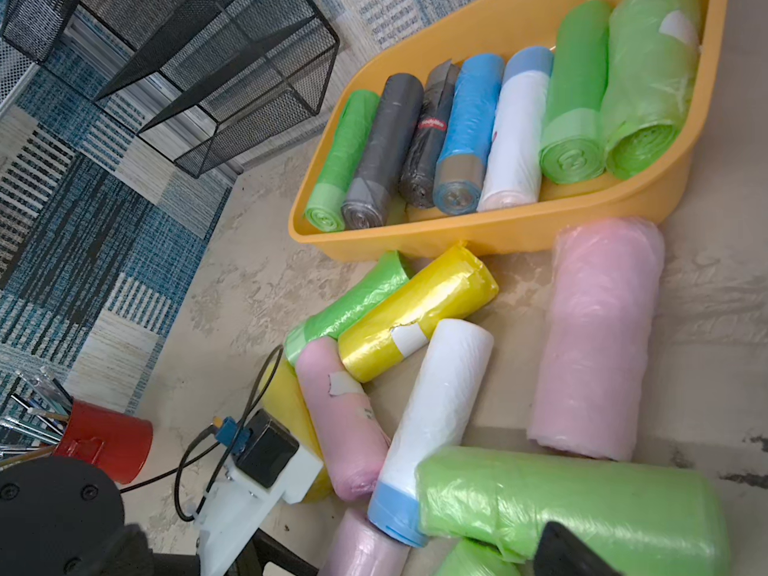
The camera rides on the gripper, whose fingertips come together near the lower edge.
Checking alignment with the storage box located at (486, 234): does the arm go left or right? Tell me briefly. From what I can see, right.
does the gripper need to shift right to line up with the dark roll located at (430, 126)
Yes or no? Yes.
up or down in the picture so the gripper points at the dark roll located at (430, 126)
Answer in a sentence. Go up to aim at the dark roll located at (430, 126).
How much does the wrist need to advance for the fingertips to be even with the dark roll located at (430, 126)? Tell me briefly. Close to 37.4 cm.
